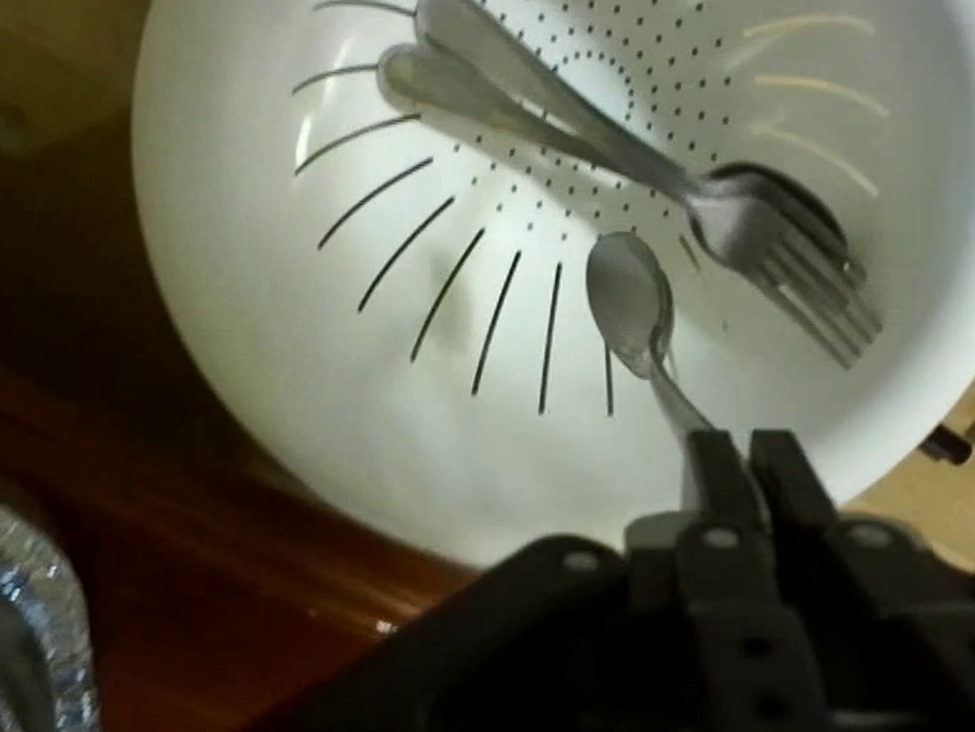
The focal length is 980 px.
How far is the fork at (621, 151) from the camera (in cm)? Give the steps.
Real size ≈ 20.0 cm
Opposite edges: (416, 23), (869, 306)
Size in the image = √((869 - 416)² + (306 - 23)²) = 534 px
Distance = focal length · real size / size in the image = 980 · 20.0 / 534 = 36.7 cm
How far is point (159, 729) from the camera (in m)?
0.39
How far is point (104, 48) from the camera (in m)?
0.42
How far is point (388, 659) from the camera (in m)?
0.10
